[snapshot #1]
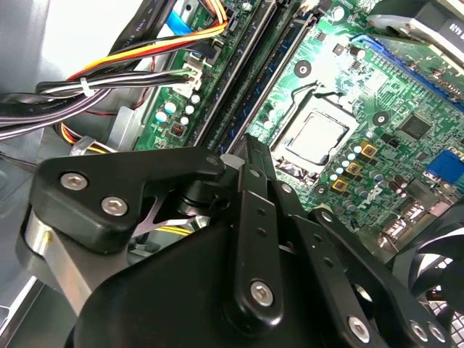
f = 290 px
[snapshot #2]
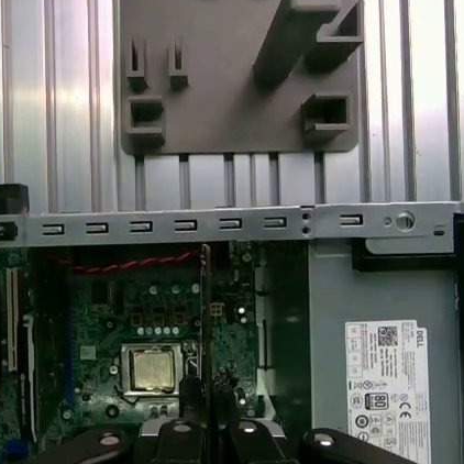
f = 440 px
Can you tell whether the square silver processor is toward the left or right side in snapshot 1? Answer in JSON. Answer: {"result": "right"}
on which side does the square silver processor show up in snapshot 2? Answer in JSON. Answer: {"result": "left"}
